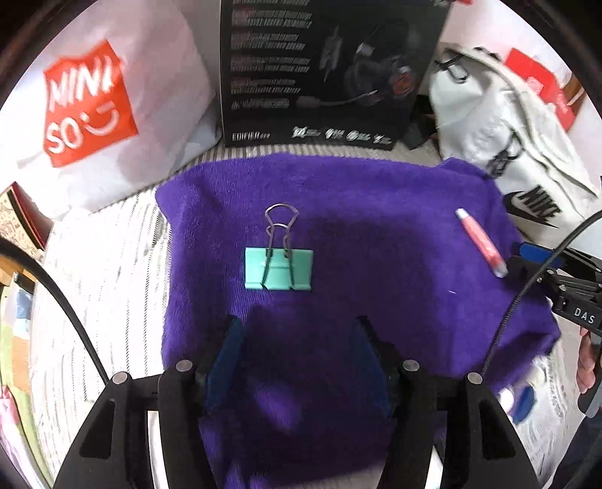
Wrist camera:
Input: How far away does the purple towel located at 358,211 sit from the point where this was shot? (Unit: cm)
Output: ~18.9 cm
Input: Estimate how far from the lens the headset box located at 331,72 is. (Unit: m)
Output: ~0.160 m
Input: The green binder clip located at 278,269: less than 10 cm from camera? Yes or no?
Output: no
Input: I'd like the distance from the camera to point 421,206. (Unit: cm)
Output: ~20.4 cm
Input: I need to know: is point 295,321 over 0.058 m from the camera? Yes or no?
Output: yes
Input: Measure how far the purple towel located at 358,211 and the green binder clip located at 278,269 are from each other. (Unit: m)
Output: ~0.092 m
